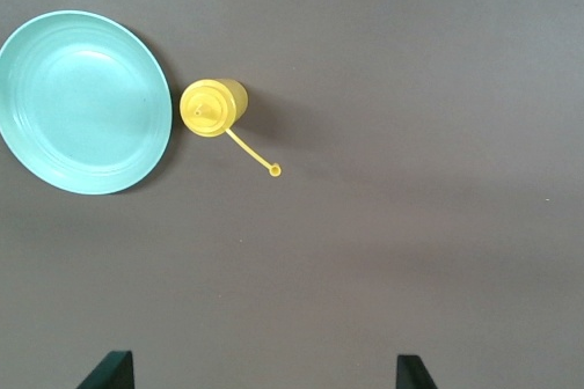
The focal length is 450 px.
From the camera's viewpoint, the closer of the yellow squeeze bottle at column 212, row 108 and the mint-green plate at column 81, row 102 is the yellow squeeze bottle.
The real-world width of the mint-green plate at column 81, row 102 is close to 20.1 centimeters.
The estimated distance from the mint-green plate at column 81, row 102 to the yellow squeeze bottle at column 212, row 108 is 22.7 centimeters.
